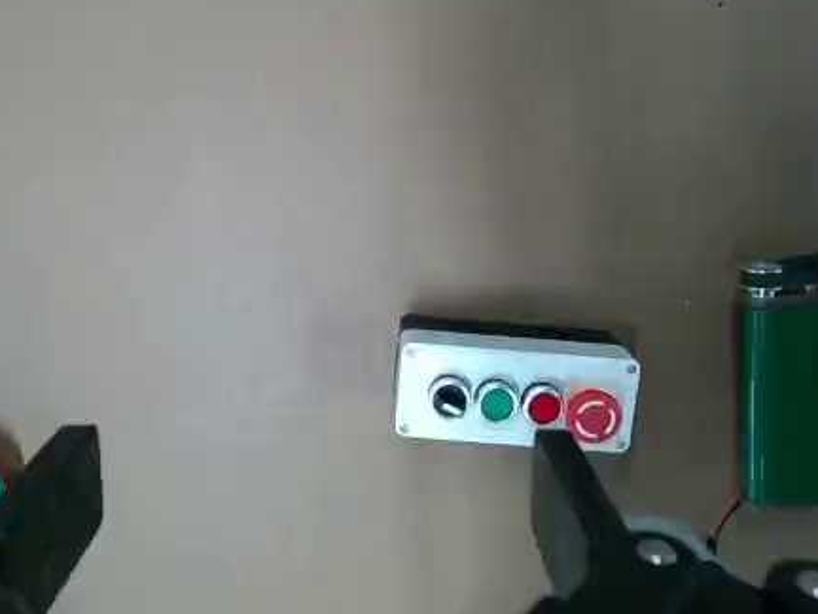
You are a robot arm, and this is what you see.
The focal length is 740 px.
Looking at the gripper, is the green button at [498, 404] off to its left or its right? right
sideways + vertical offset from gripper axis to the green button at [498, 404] Shift 3.9 in to the right and 5.4 in down.
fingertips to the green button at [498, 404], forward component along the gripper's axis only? Close to 13.6 in.
